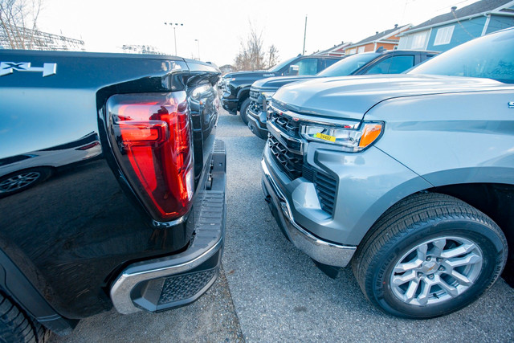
length estimate for the taillight lens:
2 ft
the silver pickup truck at (401, 176) vs the taillight lens closest:
the taillight lens
